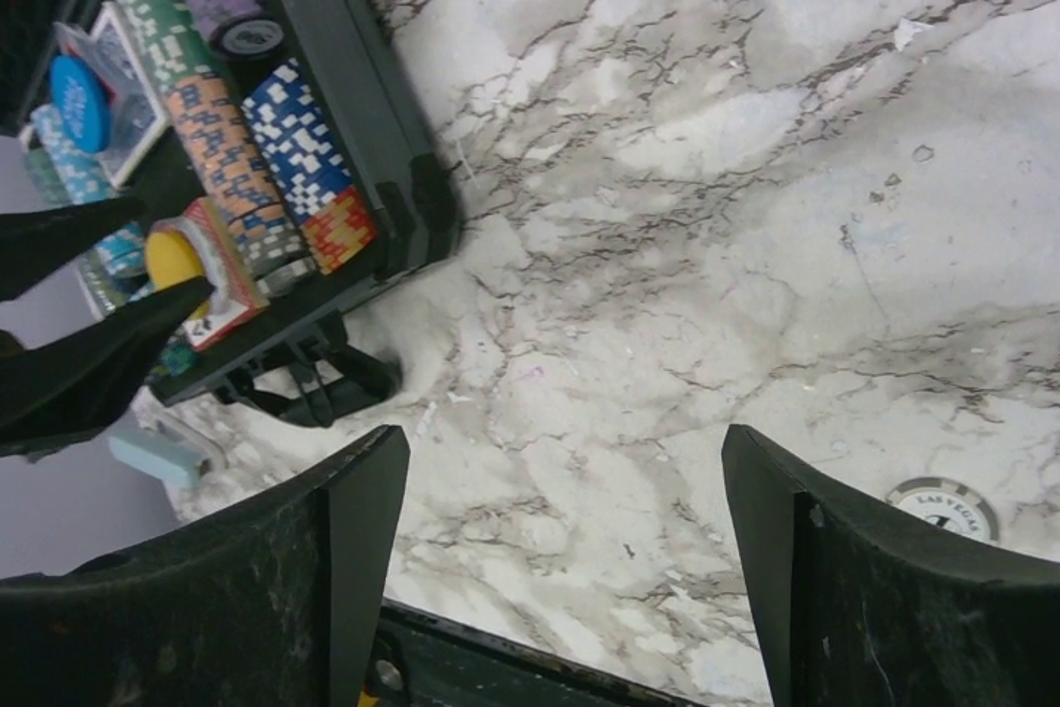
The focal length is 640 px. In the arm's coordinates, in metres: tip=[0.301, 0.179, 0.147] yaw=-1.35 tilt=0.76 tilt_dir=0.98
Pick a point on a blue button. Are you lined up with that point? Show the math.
Blue button: pixel (80, 99)
Where the gripper would land if lowered vertically: (763, 307)
Offset right in the image ≈ -0.350 m
Offset up in the image ≈ 0.087 m
Image right, in the arm's axes = (cos(yaw), sin(yaw)) = (cos(-1.35), sin(-1.35)) = (0.219, -0.976)
Image up, in the arm's axes = (-sin(yaw), cos(yaw)) = (0.976, 0.219)
Move = offset right × image right + offset up × image up = -0.350 × (0.219, -0.976) + 0.087 × (0.976, 0.219) = (0.008, 0.361) m
New position = tip + move = (0.301, 0.179) + (0.008, 0.361) = (0.309, 0.540) m
Distance to move = √(0.008² + 0.361²) = 0.361 m
Lined up (within 0.02 m)? 0.361 ≥ 0.02, so no
